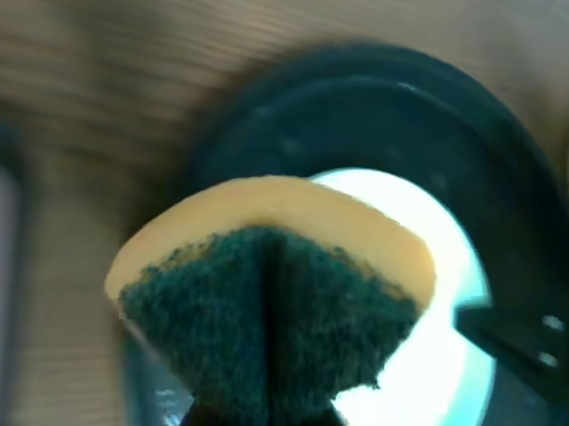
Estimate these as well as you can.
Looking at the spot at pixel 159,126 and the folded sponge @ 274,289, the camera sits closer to the folded sponge @ 274,289.
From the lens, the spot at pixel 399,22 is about 350 mm away.
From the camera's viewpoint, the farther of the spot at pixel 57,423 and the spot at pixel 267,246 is the spot at pixel 57,423.
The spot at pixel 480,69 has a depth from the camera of 388 mm.
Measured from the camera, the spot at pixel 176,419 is 229 mm away.
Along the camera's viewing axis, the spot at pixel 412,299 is 68 mm out.
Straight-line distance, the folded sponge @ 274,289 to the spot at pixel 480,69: 377 mm.
